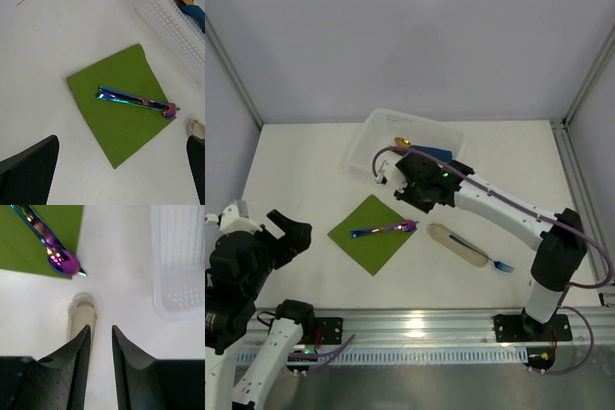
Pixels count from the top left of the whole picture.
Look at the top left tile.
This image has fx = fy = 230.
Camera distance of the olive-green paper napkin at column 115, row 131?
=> 17.7 inches.
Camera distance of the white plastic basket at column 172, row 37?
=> 19.7 inches.
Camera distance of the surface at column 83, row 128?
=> 16.7 inches.
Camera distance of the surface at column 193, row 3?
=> 23.8 inches.
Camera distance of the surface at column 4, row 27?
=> 15.7 inches.
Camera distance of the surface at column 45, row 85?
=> 16.1 inches.
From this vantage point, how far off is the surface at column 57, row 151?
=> 5.9 inches.
